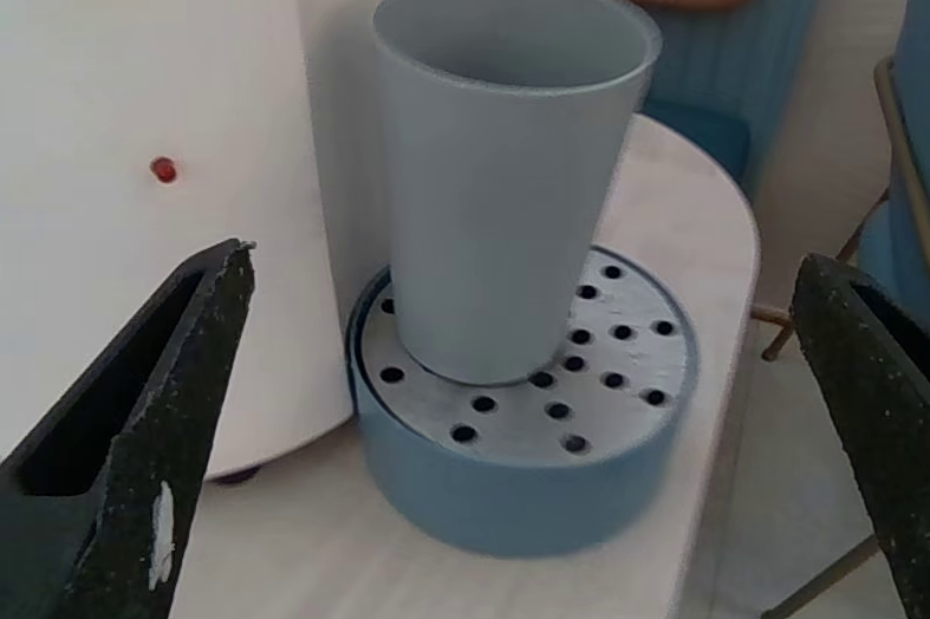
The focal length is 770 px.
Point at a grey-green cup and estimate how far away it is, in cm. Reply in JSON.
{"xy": [494, 182], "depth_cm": 21.3}
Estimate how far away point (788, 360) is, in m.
1.352
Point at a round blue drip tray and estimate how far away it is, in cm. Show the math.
Position in the image: (522, 430)
Endpoints: (359, 425), (695, 387)
Size in the image = √((695 - 359)² + (425 - 387)²) = 338 px
Actual size ≈ 12.0 cm
Distance = focal length · actual size / size in the image = 770 · 12.0 / 338 = 27.3 cm
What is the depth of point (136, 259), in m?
0.228
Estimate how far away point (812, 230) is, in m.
1.308
